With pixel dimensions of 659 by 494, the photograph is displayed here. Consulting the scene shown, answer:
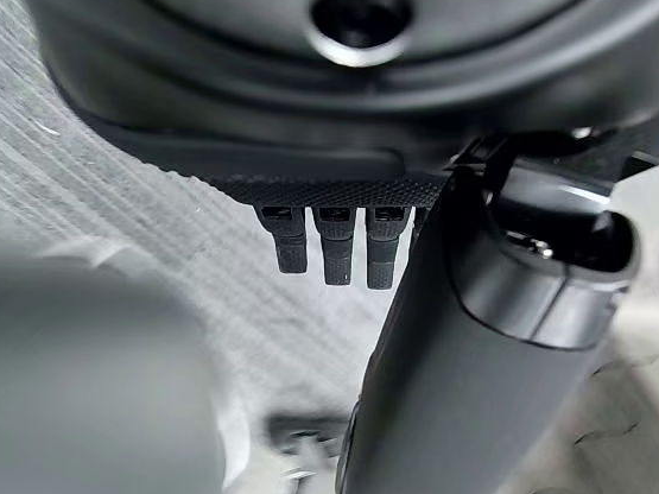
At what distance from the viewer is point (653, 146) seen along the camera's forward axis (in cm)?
5.8

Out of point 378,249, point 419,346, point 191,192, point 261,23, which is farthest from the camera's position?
point 191,192

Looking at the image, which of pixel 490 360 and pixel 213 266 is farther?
pixel 213 266

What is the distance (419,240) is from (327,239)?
80 millimetres

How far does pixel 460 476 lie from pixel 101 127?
100 millimetres

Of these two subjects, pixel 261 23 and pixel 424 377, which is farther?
pixel 424 377

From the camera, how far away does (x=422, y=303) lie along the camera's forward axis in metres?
0.071

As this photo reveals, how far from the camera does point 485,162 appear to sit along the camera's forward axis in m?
0.063

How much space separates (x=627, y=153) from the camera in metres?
0.059

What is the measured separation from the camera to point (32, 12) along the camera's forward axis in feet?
0.181

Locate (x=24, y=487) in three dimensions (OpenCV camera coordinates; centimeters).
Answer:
(-11.3, 8.9, 13.6)

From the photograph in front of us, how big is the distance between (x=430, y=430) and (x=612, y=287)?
0.151ft

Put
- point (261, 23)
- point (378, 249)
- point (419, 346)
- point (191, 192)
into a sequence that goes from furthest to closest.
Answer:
point (191, 192)
point (378, 249)
point (419, 346)
point (261, 23)

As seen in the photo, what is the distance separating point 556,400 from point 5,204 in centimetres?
62.6

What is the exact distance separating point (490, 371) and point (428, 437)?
2.3 centimetres

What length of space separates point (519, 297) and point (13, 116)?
0.626 m

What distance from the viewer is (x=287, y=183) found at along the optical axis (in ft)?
0.295

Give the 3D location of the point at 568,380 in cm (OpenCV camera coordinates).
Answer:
(4.8, 2.7, 6.6)

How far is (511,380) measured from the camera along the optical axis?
6.6cm

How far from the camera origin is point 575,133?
0.057 m

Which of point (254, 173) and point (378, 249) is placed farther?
point (378, 249)

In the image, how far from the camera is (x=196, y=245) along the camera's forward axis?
57.1 cm

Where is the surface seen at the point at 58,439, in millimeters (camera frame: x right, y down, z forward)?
(-110, 79, 152)
